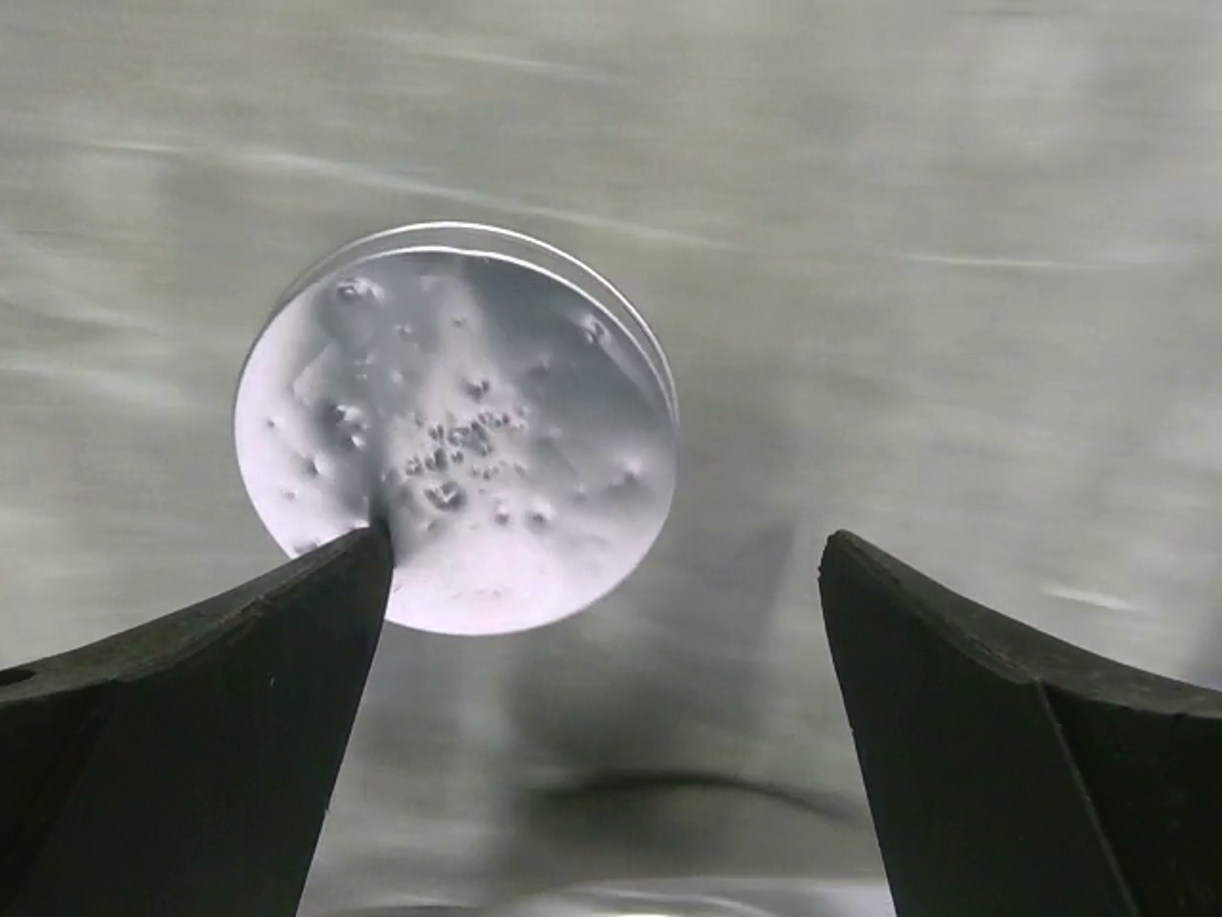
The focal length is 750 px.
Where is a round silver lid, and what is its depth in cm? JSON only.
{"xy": [451, 383], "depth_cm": 13.2}
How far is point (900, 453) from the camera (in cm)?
16.1
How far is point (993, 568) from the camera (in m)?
0.176
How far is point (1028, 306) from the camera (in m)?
0.146
